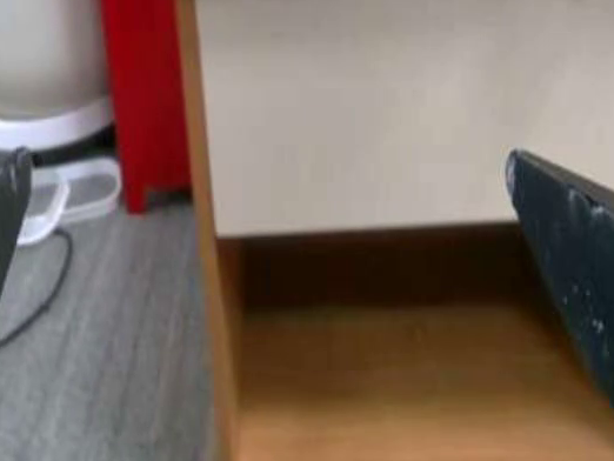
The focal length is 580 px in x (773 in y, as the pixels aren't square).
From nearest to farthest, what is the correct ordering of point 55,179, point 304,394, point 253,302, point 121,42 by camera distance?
point 304,394, point 253,302, point 121,42, point 55,179

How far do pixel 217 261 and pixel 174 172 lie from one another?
1.833 feet

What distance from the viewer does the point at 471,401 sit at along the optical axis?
1.985 ft

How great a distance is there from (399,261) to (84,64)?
1.979 feet

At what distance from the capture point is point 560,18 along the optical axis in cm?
35.6

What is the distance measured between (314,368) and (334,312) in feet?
0.246

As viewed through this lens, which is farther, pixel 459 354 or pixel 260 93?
pixel 459 354

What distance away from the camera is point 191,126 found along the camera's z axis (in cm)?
37.1

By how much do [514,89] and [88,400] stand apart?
546mm

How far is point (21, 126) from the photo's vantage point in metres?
0.967

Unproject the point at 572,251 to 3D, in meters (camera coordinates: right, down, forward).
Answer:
(0.046, 0.002, 0.111)

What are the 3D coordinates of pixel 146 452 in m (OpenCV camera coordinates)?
(-0.179, 0.184, 0.639)

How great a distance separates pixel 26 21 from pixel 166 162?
0.969 ft

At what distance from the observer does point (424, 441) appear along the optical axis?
571 millimetres

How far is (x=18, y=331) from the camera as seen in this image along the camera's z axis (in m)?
0.758

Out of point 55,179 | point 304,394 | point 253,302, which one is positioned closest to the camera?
point 304,394

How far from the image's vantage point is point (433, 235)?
0.783 meters

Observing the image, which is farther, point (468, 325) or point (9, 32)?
point (9, 32)

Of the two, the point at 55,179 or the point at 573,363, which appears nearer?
the point at 573,363

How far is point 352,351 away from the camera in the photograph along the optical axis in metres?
0.646

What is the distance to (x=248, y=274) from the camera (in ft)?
2.384

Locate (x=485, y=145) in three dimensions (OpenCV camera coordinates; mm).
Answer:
(112, -42, 390)

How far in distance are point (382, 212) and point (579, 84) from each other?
0.433ft
